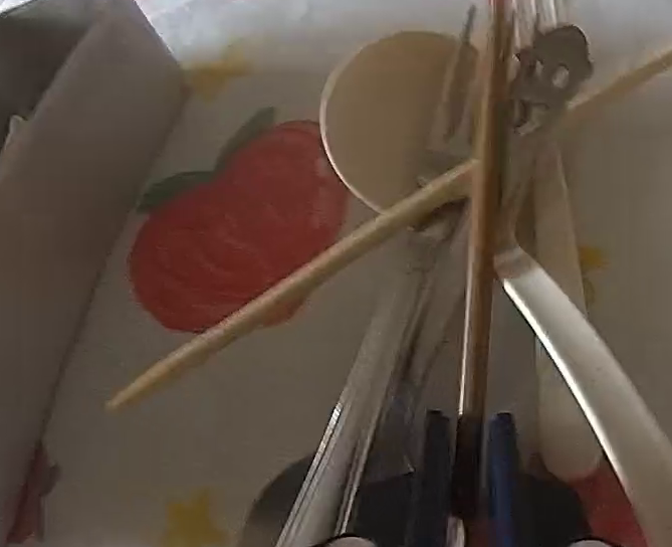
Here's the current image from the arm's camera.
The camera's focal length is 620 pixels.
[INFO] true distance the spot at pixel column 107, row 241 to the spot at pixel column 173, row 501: 0.094 m.
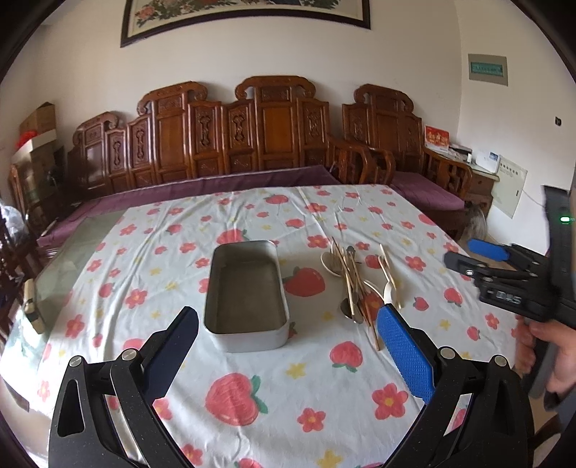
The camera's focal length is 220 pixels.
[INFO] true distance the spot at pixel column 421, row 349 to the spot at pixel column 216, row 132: 1.465 m.
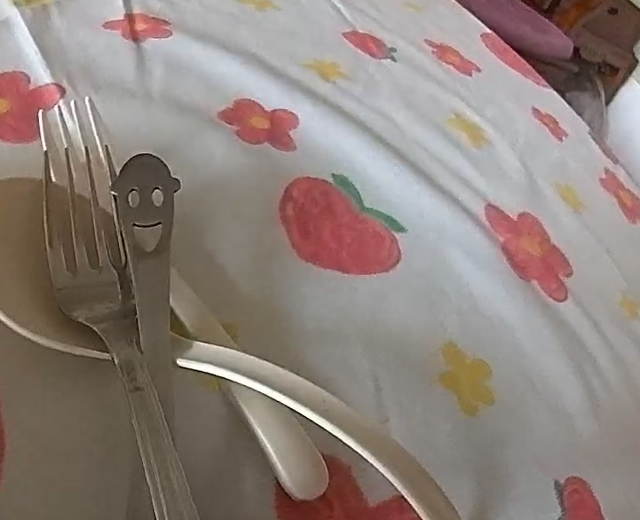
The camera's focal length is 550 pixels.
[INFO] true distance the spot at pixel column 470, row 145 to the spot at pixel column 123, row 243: 0.212 m.
